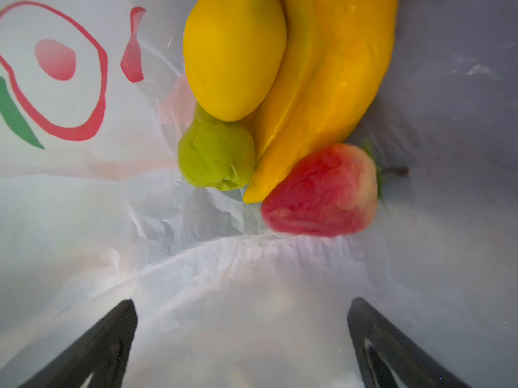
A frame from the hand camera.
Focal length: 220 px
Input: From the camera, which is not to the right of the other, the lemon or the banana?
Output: the lemon
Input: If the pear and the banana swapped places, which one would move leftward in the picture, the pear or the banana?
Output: the banana
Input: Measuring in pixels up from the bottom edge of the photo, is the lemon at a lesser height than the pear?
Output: no
